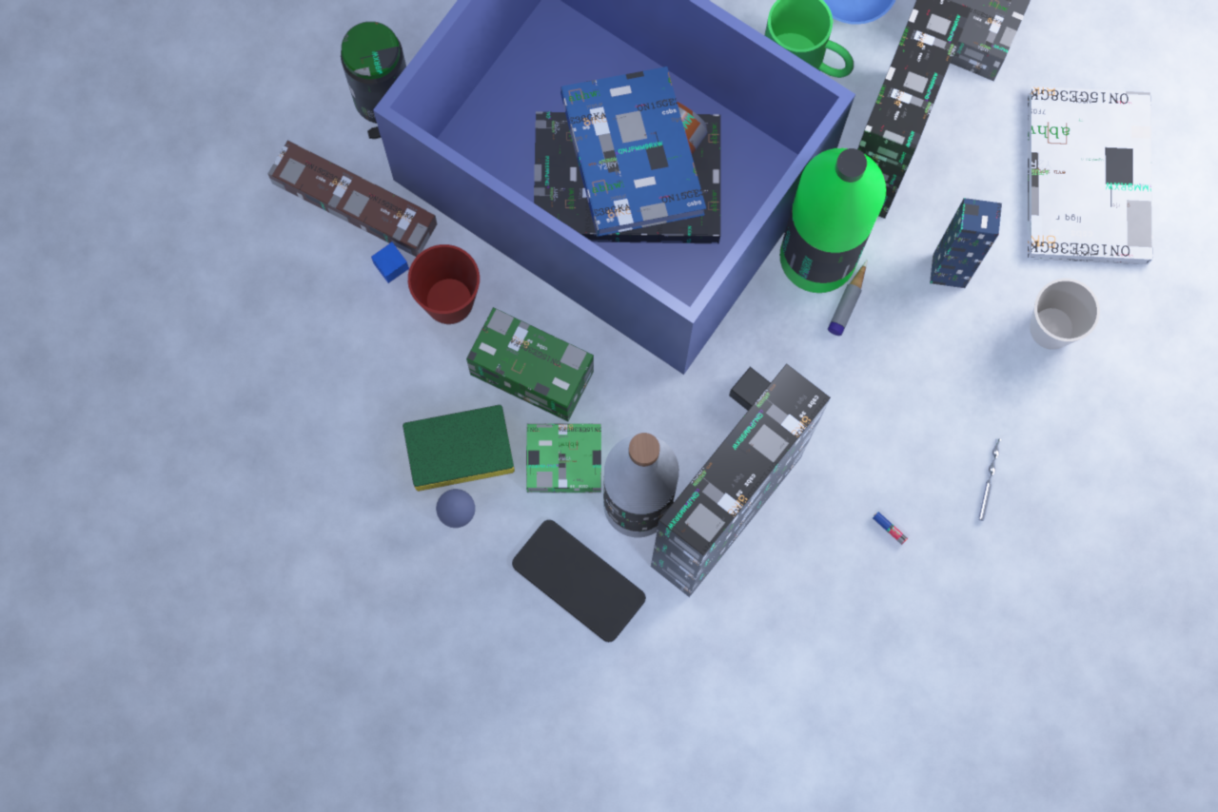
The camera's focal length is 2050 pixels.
The box at (530,364) appears at a camera distance of 2.21 m.
From the viewpoint of this photo, the book at (632,151) is 2.21 m away.
The camera is separated from the cup at (1064,314) by 2.30 m.
The point at (820,58) lies at roughly 2.31 m from the camera.
The picture puts the point at (356,673) at a depth of 2.21 m.
The point at (291,198) has a depth from the camera of 2.33 m.
The distance from the book at (632,151) to the box at (530,364) is 0.25 m.
